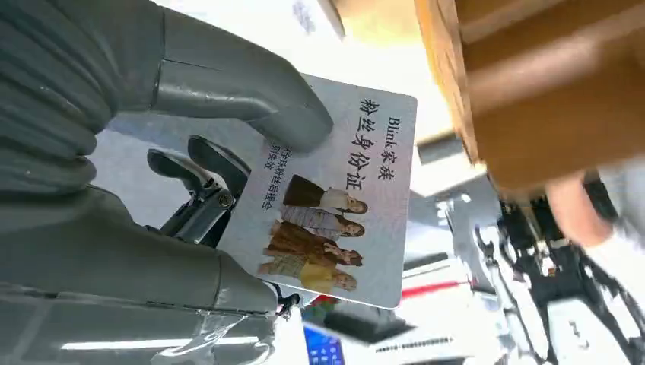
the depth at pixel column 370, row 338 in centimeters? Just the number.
125
